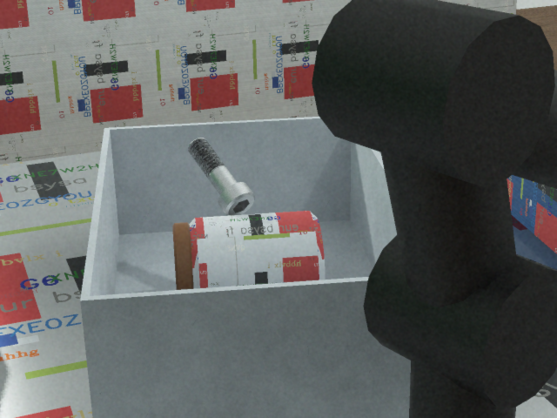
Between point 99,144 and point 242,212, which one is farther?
point 99,144

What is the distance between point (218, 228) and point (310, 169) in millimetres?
225

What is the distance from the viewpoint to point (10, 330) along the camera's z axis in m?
0.89

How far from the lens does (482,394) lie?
52.1cm

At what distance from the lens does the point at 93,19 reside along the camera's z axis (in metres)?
1.46

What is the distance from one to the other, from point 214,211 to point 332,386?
0.38 m

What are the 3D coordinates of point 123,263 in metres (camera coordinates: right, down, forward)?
(-0.155, 0.054, 1.003)

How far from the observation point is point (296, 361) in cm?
71.6

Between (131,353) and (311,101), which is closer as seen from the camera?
(131,353)

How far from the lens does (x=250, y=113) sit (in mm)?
1599

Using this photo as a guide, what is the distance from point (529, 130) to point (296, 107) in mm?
1160

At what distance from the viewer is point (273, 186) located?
106.7cm

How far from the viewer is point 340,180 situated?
107.4 centimetres

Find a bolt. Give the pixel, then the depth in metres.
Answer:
(222, 179), 0.903 metres

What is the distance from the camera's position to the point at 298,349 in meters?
0.71

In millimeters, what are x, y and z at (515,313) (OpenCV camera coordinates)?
(121, 53, 512)

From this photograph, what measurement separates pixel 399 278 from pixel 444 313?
3.7 centimetres

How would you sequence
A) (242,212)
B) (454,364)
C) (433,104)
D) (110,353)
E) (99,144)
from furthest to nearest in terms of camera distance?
(99,144) → (242,212) → (110,353) → (454,364) → (433,104)
